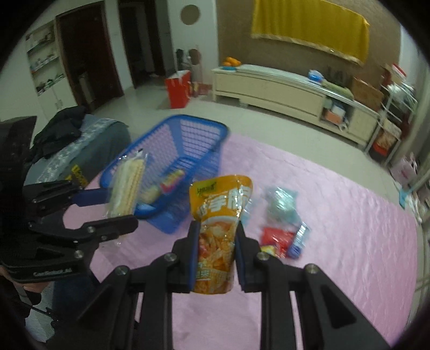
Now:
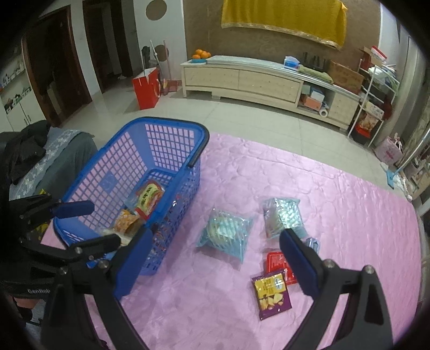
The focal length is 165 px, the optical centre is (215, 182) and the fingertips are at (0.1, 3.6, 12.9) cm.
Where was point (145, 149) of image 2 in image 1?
[178, 140]
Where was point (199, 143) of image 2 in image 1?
[220, 138]
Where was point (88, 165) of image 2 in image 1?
[128, 148]
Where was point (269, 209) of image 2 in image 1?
[271, 196]
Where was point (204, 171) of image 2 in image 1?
[224, 162]
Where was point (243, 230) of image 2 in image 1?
[247, 206]
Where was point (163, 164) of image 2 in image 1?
[190, 153]
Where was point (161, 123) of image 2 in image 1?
[193, 120]
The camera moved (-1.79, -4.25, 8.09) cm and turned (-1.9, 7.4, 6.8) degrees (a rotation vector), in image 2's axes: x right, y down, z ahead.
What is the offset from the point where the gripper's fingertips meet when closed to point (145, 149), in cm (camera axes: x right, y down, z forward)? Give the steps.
Match in image 1: (178, 140)
Lens distortion: too large to triangulate
Estimated depth ≈ 31.8 cm
Right of the camera ≈ -14.6 cm
Down from the camera ≈ -6.9 cm
Offset = (right, down, depth) − fingertips = (-14.6, -6.9, 31.8) − (0.1, 3.6, 12.9) = (-14.7, -10.5, 18.9) cm
Between the fingers? no
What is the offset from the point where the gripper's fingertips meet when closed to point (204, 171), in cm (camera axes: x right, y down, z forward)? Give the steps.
Match in image 1: (224, 162)
Lens distortion: small
Corrected for the turn = (224, 162) rotated by (1.9, -7.4, -6.8) degrees = (200, 157)
Disparity in y = 157 − 171 = -14 px
Pixels from centre = 157 − 182 = -25 px
Depth = (focal length × move down − pixels from centre × move ahead) / disparity = (165 × (-4.25) − (-25) × 8.09) / (-14) = (-701.25 − (-202.25)) / (-14) = -499 / (-14) = 35.6 cm
Right of the camera = (x − centre x) × depth / focal length = (204 − 215) × 35.6 / 165 = -2.4 cm
Down from the camera = (y − centre y) × depth / focal length = (171 − 182) × 35.6 / 165 = -2.4 cm
Offset = (right, down, depth) − fingertips = (-2.4, -2.4, 35.6) − (0.1, 3.6, 12.9) = (-2.5, -6.0, 22.7) cm
Between the fingers? no
